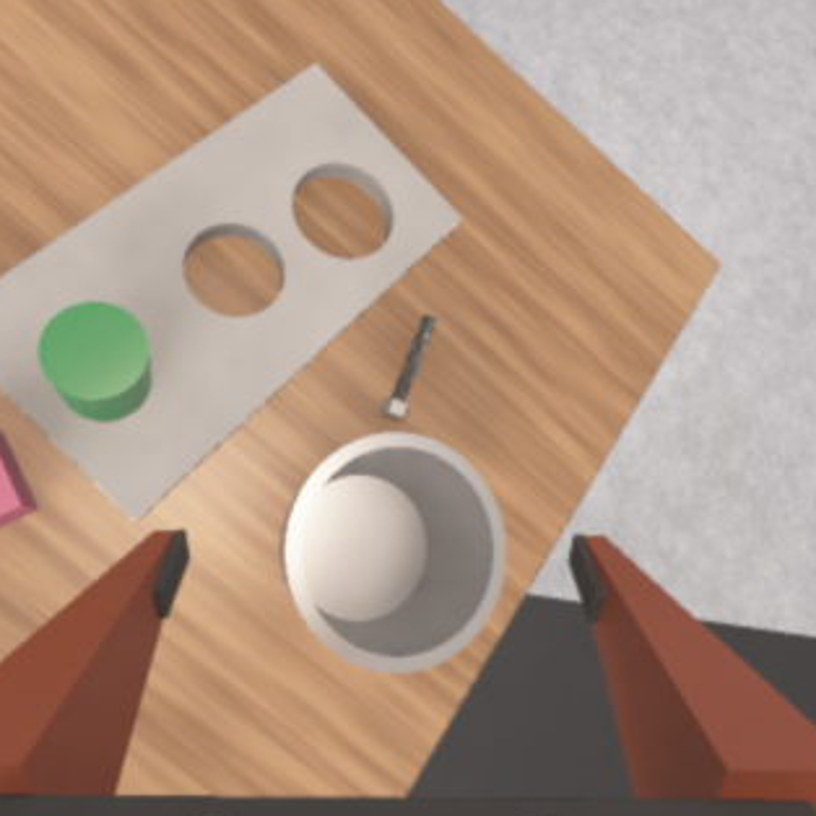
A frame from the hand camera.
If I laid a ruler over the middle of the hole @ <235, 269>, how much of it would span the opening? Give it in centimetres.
3.5
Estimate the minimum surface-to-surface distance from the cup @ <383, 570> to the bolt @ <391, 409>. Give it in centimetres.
1.8
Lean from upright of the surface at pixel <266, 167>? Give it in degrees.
90
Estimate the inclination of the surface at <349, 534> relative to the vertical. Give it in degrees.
90
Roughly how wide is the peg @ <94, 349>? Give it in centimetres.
2.7
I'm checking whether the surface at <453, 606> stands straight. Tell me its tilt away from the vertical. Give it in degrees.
5
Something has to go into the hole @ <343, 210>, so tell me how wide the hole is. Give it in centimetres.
3.9
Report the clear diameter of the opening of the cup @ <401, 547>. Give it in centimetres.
5.6
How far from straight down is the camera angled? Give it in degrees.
22
